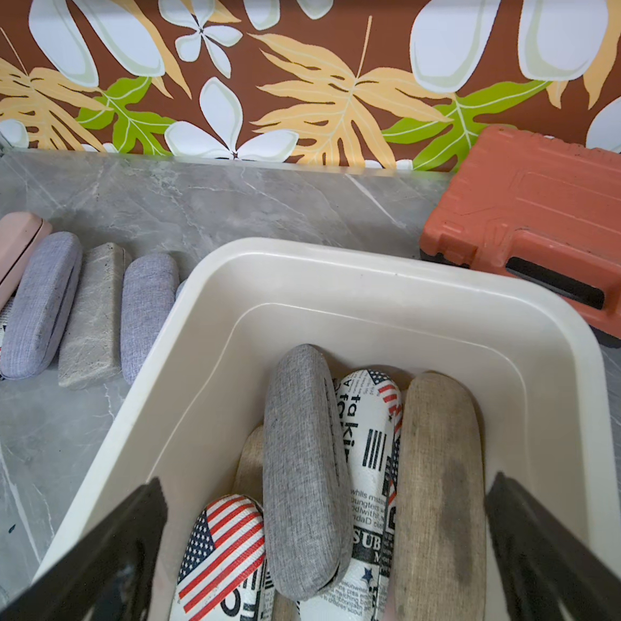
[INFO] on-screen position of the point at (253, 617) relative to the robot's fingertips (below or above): below
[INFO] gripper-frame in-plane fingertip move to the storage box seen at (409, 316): right: 59 mm and down: 27 mm
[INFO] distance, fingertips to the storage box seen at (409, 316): 157 mm
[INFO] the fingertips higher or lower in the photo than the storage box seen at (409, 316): lower
